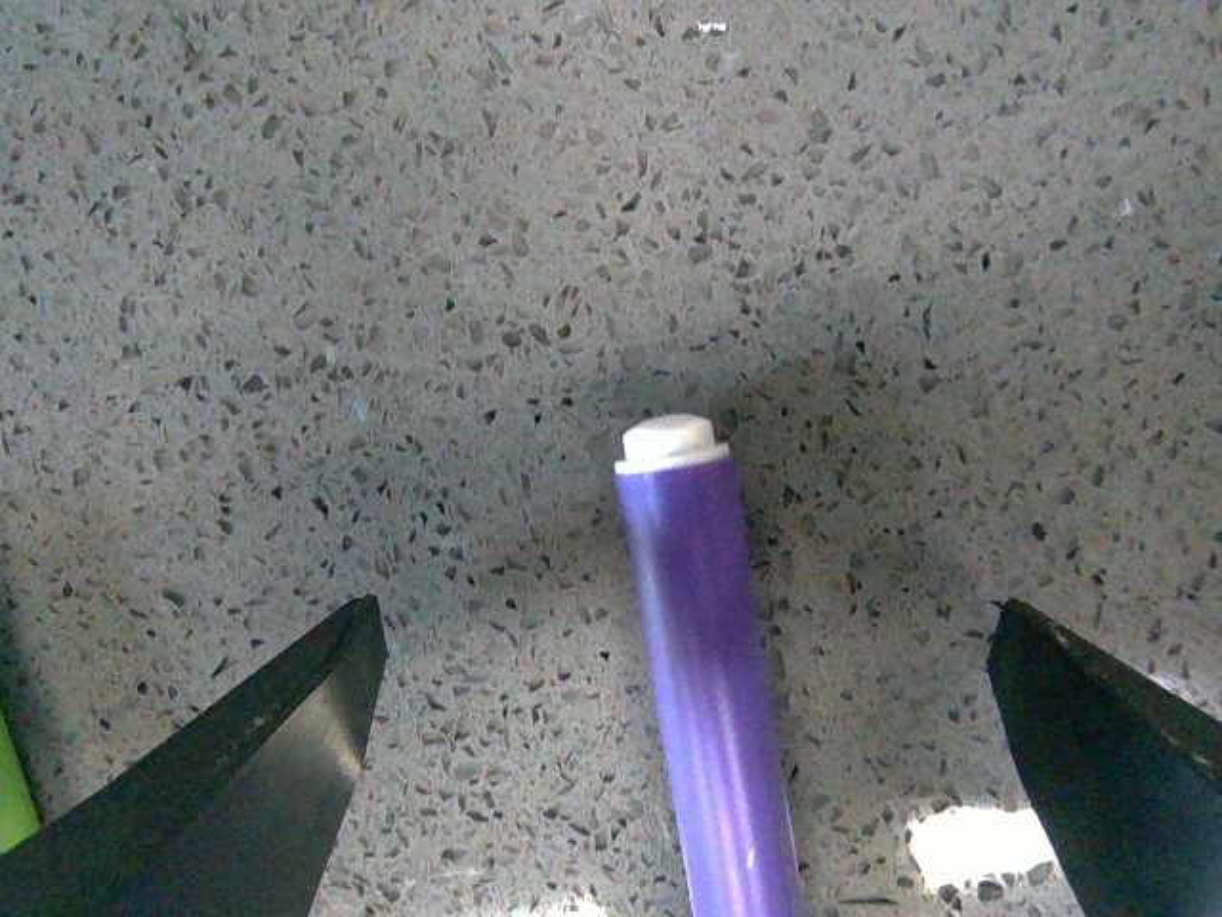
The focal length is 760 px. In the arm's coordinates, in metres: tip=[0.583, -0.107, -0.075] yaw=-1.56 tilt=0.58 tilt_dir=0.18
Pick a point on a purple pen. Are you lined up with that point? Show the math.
Purple pen: pixel (705, 669)
Spot straight below the gripper: (677, 629)
Offset right in the image ≈ 0.004 m
Offset up in the image ≈ -0.005 m
Image right, in the arm's axes = (cos(yaw), sin(yaw)) = (cos(-1.56), sin(-1.56)) = (0.011, -1.000)
Image up, in the arm's axes = (-sin(yaw), cos(yaw)) = (1.000, 0.011)
Move = offset right × image right + offset up × image up = 0.004 × (0.011, -1.000) + (-0.005) × (1.000, 0.011) = (-0.005, -0.004) m
Target = tip + move = (0.583, -0.107) + (-0.005, -0.004) = (0.578, -0.111) m
Distance to move = √((-0.005)² + (-0.004)²) = 0.006 m
Lined up (within 0.02 m)? 0.006 < 0.02, so yes
